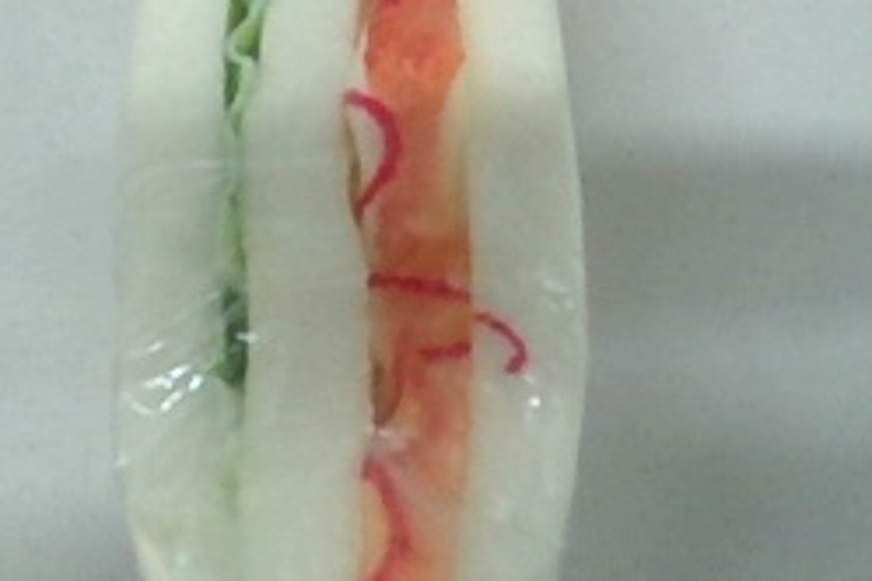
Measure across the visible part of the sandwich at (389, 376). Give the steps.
True span ≈ 4.6 cm
Edge pixels: (120, 376), (586, 376)
Span in the image = 586 - 120 = 466 px
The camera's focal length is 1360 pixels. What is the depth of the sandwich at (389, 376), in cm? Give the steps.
Distance = focal length × true span / span in the image = 1360 × 4.6 / 466 = 13.4 cm
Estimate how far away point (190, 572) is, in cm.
12.7
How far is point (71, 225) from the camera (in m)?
0.247
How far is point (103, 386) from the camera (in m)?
0.254
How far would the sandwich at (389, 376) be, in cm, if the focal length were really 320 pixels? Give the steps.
Distance = focal length × true span / span in the image = 320 × 4.6 / 466 = 3.2 cm
